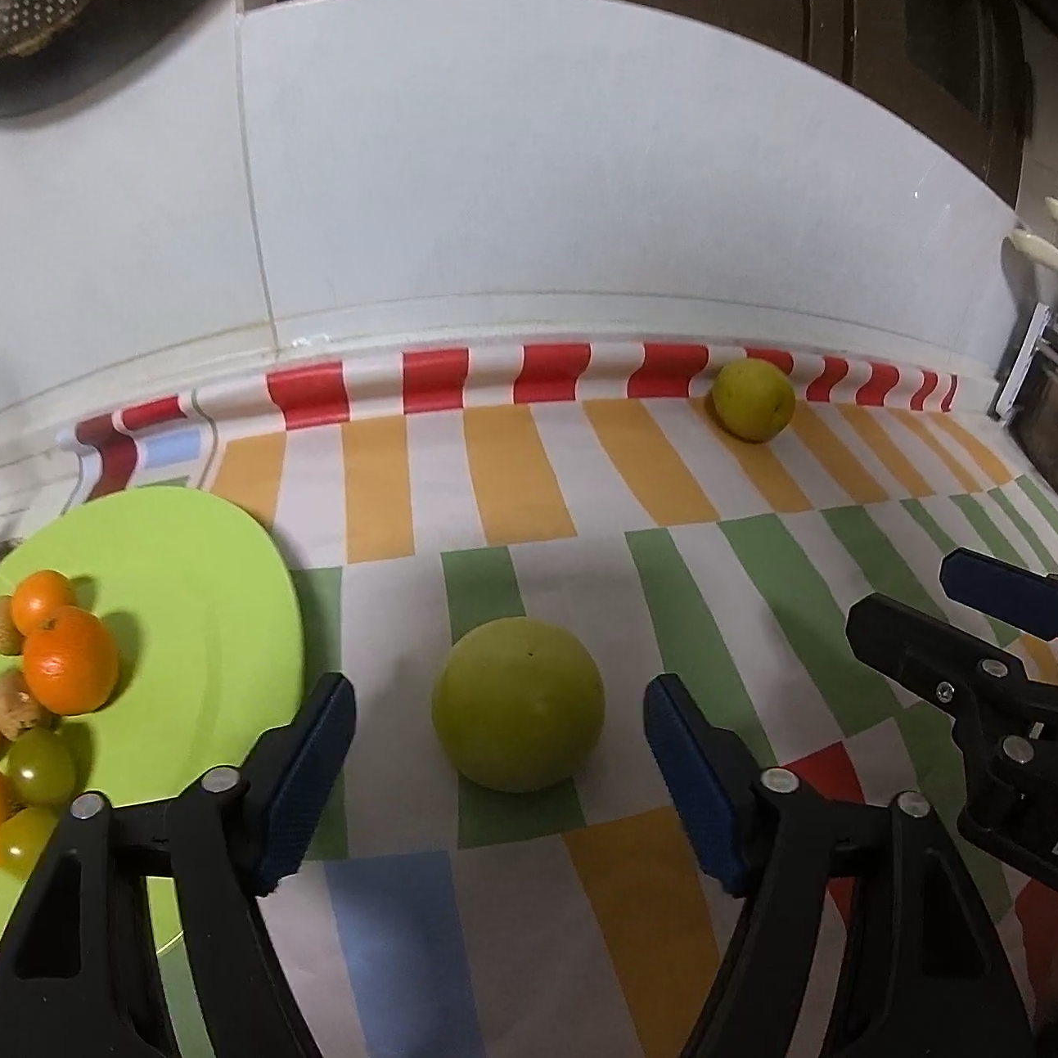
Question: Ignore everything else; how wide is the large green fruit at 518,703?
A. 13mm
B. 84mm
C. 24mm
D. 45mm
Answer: D

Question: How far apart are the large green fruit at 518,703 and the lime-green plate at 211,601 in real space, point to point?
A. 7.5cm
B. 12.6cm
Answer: B

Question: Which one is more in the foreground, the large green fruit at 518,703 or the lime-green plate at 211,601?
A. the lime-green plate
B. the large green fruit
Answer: B

